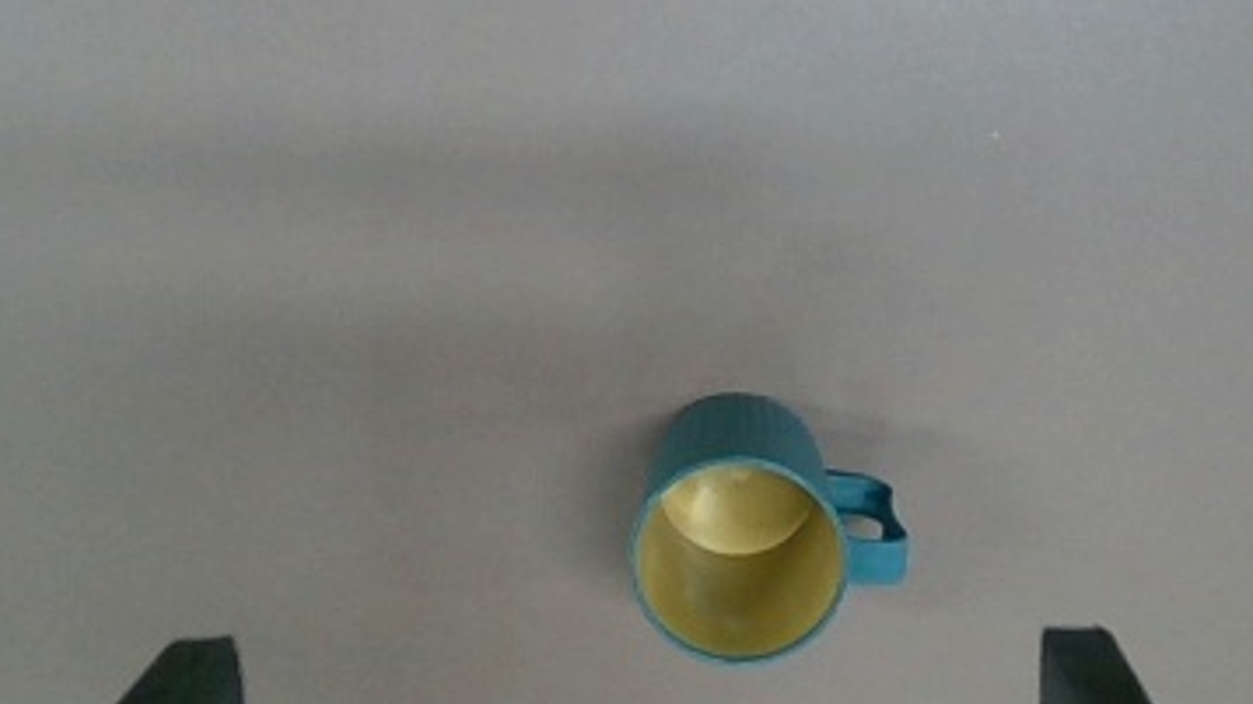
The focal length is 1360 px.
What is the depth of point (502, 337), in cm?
59.3
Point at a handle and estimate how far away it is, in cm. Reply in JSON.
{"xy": [869, 551], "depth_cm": 51.4}
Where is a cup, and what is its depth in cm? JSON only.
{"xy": [750, 541], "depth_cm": 58.9}
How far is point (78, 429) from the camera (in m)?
0.601
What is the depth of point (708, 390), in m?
0.595
